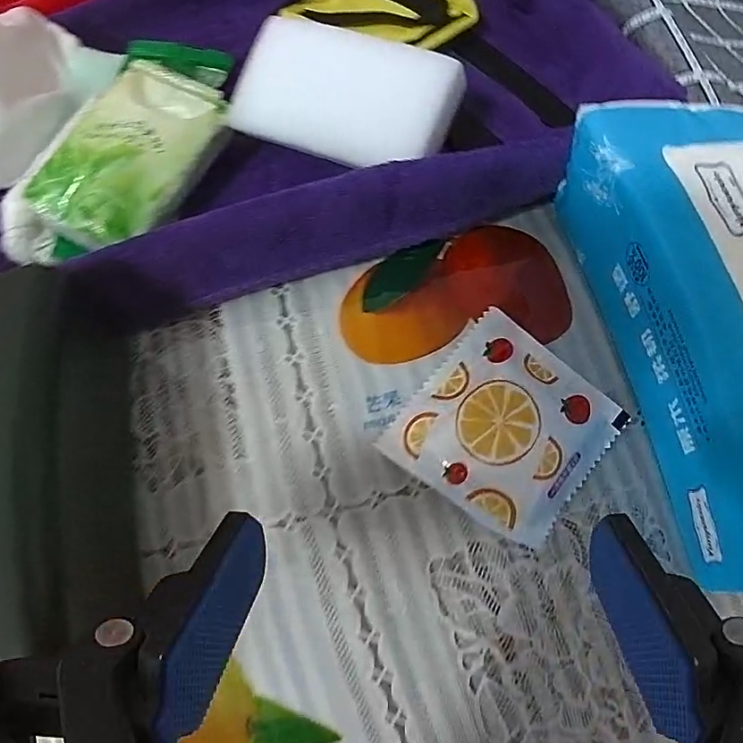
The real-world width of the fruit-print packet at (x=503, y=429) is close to 6.0 cm.
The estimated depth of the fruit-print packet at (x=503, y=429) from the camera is 17.5 cm.
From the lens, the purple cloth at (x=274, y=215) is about 16.3 cm away.
